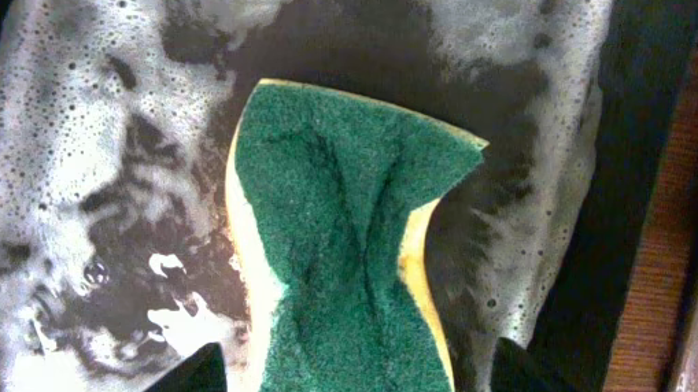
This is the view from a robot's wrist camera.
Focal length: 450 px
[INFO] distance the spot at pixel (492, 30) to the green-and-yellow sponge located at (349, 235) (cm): 9.0
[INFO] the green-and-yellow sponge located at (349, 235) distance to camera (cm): 11.0
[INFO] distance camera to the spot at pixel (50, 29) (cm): 13.7
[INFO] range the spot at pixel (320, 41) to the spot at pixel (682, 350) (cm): 17.0
